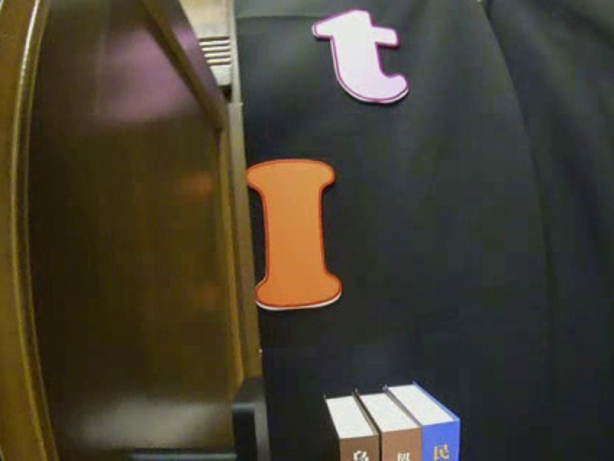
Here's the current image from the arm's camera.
> At what distance from the camera does pixel <577, 181> appear?
A) 390.4 cm
B) 93.2 cm
C) 190.7 cm
D) 799.0 cm
B) 93.2 cm
> Between pixel <126, 202> and pixel <81, 176>, which is at greater depth?
A) pixel <126, 202>
B) pixel <81, 176>
A) pixel <126, 202>
> What distance is pixel <91, 326> from the camera at?
A) 17.4 cm
B) 24.7 cm
C) 12.3 cm
C) 12.3 cm
> Between pixel <136, 231> and pixel <581, 96>, which is further from where the shot was taken?
A) pixel <136, 231>
B) pixel <581, 96>
B) pixel <581, 96>
> Need depth of pixel <478, 324> from the camera.
A) 92.6 cm
B) 133.3 cm
A) 92.6 cm
